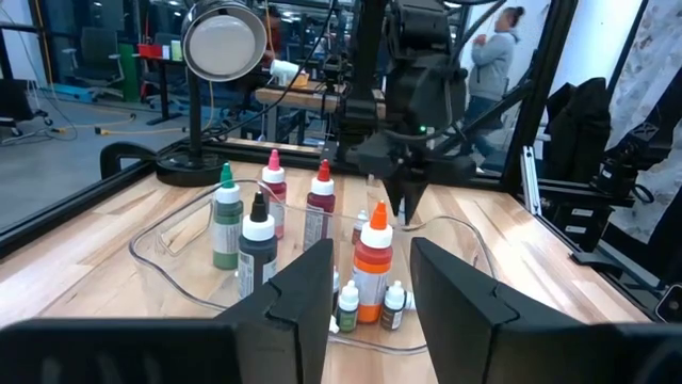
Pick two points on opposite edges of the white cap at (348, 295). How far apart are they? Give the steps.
Actual span ≈ 2.5 cm
Edge pixels: (348, 283), (348, 310)
Apparent span = 310 - 283 = 27 px
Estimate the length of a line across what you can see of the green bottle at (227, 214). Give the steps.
Actual span ≈ 11.6 cm
Edge pixels: (224, 269), (230, 168)
Apparent span = √((230 - 224)² + (269 - 168)²) = 101 px
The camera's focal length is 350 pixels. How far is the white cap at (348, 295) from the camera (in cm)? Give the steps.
Distance from the camera = focal length · actual span / apparent span = 350 · 2.5 / 27 = 32.4 cm
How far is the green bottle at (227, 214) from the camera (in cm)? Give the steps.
Distance from the camera = focal length · actual span / apparent span = 350 · 11.6 / 101 = 40.2 cm
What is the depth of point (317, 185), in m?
0.421
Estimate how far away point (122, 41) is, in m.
3.976
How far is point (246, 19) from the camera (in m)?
0.514
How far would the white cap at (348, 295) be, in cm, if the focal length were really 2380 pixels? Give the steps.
Distance from the camera = focal length · actual span / apparent span = 2380 · 2.5 / 27 = 220.4 cm
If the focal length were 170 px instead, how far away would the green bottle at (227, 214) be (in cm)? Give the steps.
Distance from the camera = focal length · actual span / apparent span = 170 · 11.6 / 101 = 19.5 cm
